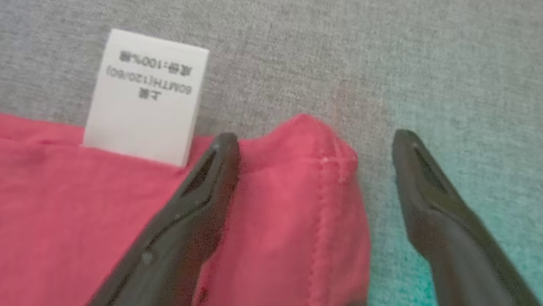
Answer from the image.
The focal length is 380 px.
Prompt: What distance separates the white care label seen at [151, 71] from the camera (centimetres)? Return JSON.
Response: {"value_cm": 9.8}

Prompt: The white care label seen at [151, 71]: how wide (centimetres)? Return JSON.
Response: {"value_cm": 2.7}

